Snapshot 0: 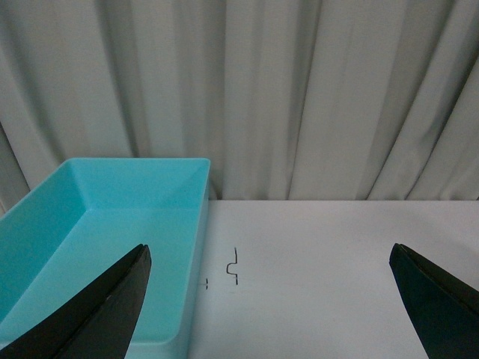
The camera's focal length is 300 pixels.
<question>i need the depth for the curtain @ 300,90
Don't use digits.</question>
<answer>Eighteen inches</answer>
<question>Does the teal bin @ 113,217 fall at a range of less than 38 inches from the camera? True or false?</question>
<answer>True</answer>
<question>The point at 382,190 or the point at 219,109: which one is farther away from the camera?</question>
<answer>The point at 382,190</answer>
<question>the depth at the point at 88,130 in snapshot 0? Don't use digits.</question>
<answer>Nineteen inches</answer>
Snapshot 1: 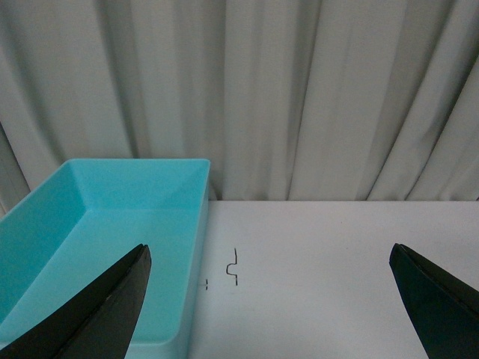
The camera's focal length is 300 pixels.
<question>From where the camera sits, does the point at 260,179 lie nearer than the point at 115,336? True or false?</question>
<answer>False</answer>
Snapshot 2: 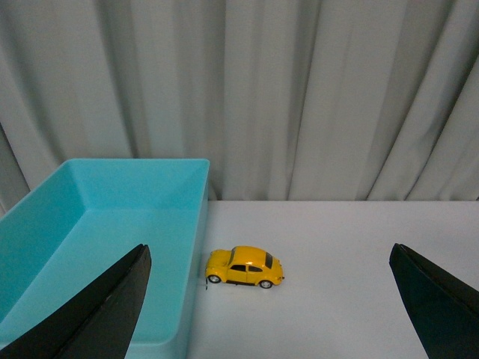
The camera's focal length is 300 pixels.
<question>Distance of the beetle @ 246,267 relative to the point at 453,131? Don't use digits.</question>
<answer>Sixteen inches</answer>
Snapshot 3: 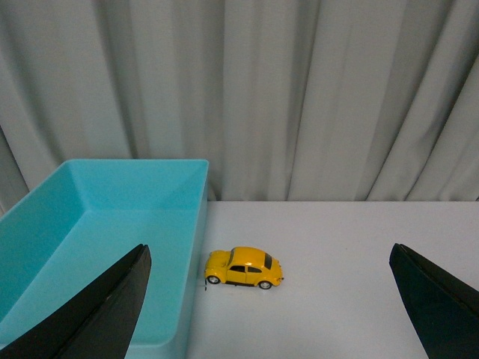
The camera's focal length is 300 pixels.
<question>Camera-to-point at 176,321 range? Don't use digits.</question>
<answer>Ten inches</answer>
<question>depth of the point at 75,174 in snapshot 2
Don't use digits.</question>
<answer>Twenty inches</answer>
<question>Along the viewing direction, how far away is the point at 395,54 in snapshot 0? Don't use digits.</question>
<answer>Seventeen inches</answer>
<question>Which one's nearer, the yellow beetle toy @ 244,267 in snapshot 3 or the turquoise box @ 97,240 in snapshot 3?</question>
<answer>The yellow beetle toy</answer>
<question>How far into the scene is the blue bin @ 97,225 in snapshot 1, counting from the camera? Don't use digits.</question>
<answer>Twenty inches</answer>
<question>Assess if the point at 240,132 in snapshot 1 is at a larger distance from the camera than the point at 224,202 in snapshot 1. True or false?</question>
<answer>False</answer>
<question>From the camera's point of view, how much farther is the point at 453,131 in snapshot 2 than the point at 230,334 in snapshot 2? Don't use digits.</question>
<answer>Five inches</answer>
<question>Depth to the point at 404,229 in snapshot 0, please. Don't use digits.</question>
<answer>Twenty inches</answer>
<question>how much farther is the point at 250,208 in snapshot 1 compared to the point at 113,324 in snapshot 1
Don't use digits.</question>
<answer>Nineteen inches</answer>
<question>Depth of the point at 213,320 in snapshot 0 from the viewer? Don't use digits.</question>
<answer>Fourteen inches</answer>
